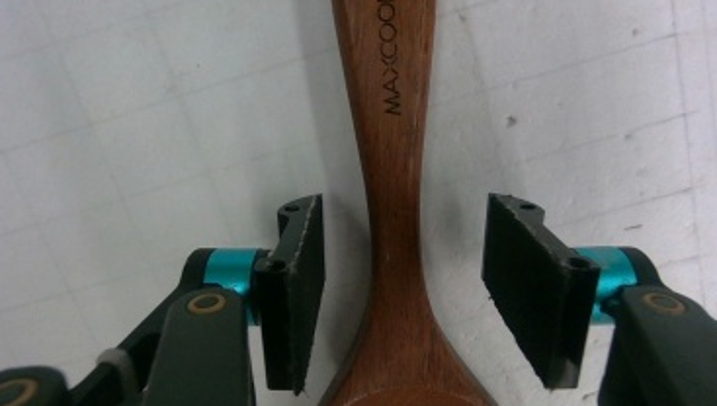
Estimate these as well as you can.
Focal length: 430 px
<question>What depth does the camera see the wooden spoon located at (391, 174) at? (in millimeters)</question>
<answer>83</answer>
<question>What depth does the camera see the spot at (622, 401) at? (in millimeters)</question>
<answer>61</answer>
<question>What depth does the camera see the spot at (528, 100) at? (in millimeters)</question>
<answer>103</answer>
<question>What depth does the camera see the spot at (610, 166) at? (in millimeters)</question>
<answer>107</answer>
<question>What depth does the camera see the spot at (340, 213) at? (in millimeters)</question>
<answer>107</answer>
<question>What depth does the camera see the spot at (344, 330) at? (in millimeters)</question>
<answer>115</answer>
